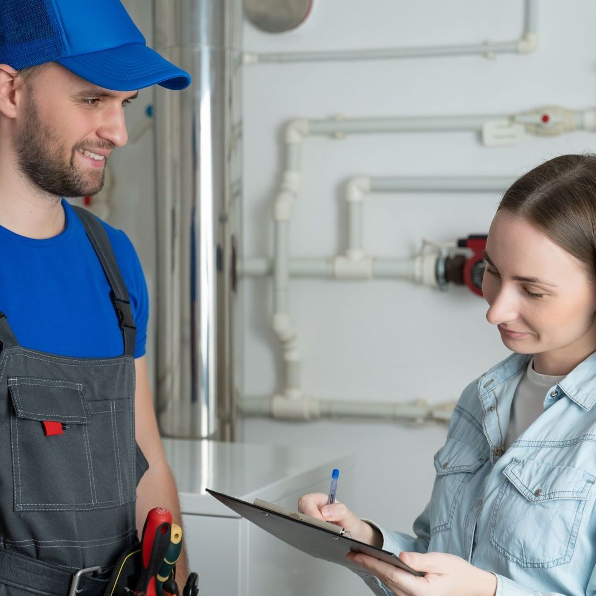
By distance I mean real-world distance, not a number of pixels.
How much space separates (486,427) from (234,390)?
1.23m

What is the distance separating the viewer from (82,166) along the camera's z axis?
114 cm

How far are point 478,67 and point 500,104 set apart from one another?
4.4 inches

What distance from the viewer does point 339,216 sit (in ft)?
7.91

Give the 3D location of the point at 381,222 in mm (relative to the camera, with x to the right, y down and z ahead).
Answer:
(221, -202, 2368)

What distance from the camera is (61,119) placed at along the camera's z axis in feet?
3.72

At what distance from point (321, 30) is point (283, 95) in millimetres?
197

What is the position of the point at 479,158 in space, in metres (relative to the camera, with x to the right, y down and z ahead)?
(0.47, -0.36, 2.27)

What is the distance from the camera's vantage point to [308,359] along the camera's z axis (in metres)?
2.47

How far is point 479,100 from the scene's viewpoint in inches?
89.5

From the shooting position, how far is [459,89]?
2.29m

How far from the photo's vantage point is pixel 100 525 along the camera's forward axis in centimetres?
114

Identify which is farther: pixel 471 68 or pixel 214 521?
pixel 471 68

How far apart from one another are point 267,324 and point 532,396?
1.42m

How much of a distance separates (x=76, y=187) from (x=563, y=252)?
23.9 inches

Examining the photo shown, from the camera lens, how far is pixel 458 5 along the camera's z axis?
2283 millimetres

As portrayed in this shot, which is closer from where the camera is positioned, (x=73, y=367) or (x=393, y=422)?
(x=73, y=367)

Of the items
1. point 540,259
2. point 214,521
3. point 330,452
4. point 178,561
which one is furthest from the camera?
point 330,452

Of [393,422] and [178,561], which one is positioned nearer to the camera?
[178,561]

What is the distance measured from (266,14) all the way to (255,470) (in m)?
1.27

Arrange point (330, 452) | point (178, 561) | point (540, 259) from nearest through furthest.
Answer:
1. point (540, 259)
2. point (178, 561)
3. point (330, 452)

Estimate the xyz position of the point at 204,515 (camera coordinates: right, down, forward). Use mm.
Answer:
(-166, 386, 1576)

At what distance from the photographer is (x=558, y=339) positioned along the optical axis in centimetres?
104
